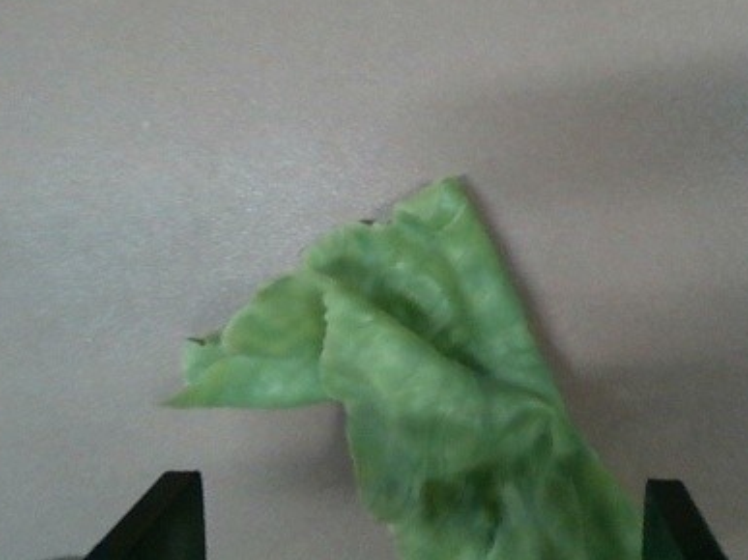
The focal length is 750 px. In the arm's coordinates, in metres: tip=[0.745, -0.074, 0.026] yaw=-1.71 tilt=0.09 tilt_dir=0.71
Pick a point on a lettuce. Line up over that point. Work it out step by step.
Lettuce: at (428, 420)
Spot straight below the gripper: (429, 499)
Gap right in the image ≈ 0.000 m
Gap up in the image ≈ 0.019 m
Image right, in the arm's axes = (cos(yaw), sin(yaw)) = (cos(-1.71), sin(-1.71)) = (-0.139, -0.990)
Image up, in the arm's axes = (-sin(yaw), cos(yaw)) = (0.990, -0.139)
Move = gap right × image right + gap up × image up = 0.000 × (-0.139, -0.990) + 0.019 × (0.990, -0.139) = (0.019, -0.003) m
Target = tip + move = (0.745, -0.074) + (0.019, -0.003) = (0.764, -0.077) m
Distance to move = √(0.019² + (-0.003)²) = 0.019 m
Lined up before moving (within 0.02 m)? 0.019 < 0.02, so yes
